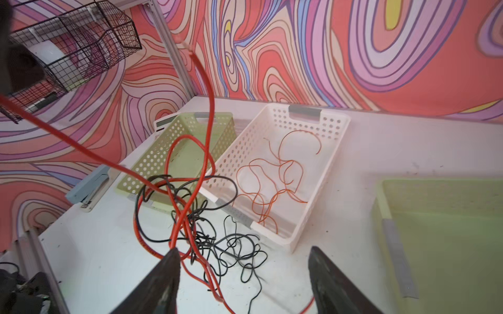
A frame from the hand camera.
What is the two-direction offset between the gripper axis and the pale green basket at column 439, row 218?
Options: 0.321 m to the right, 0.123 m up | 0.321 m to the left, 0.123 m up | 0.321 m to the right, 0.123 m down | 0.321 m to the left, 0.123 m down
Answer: 0.321 m to the right, 0.123 m down
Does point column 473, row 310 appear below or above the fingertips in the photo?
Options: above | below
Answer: below
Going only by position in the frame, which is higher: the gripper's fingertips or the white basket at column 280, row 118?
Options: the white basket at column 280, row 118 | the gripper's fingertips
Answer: the white basket at column 280, row 118
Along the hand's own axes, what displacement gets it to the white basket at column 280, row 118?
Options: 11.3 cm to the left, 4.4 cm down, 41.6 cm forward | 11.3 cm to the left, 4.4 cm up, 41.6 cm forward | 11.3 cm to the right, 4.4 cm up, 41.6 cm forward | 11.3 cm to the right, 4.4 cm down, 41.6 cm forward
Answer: 11.3 cm to the right, 4.4 cm down, 41.6 cm forward
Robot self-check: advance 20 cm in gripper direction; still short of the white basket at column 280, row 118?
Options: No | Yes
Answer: Yes
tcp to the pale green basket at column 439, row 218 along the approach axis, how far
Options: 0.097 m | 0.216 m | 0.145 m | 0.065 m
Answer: 0.145 m
